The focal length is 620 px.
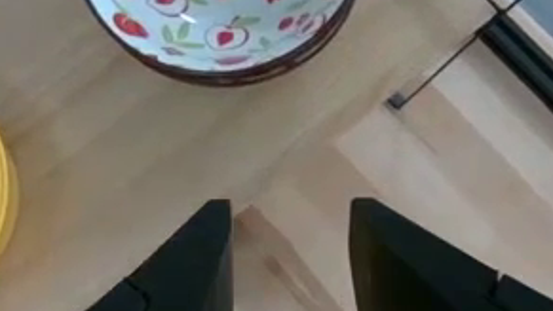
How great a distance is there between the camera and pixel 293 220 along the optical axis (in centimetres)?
45.3

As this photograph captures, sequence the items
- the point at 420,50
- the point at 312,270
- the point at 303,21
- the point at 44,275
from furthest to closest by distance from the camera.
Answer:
1. the point at 312,270
2. the point at 420,50
3. the point at 44,275
4. the point at 303,21

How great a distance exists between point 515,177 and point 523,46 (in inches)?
3.87

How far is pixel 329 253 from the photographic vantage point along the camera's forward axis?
0.450m

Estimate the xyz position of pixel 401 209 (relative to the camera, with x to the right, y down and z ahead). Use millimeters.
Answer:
(90, 39, 456)

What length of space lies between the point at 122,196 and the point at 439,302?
250 mm

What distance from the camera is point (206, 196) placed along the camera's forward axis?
0.309 m

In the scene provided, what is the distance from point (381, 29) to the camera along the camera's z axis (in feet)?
1.067

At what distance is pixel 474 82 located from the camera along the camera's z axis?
473 millimetres

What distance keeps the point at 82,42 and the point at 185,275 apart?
270mm

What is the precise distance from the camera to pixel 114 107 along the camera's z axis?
31.5 cm

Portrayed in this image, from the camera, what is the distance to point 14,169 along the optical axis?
28.8 cm

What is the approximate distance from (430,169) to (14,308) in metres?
0.298

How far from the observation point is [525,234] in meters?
0.456

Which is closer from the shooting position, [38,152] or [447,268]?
[447,268]

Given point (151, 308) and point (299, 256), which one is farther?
point (299, 256)

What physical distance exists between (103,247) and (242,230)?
0.521 ft

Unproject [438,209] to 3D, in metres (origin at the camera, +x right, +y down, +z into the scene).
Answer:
(0.116, 0.039, 0.457)

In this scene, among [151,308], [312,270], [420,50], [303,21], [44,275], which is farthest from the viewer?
[312,270]

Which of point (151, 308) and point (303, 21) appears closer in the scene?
point (151, 308)

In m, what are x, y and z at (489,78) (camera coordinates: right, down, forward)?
(0.160, -0.059, 0.474)

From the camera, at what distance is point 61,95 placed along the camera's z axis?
0.314 m

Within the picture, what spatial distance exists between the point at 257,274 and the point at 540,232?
206mm
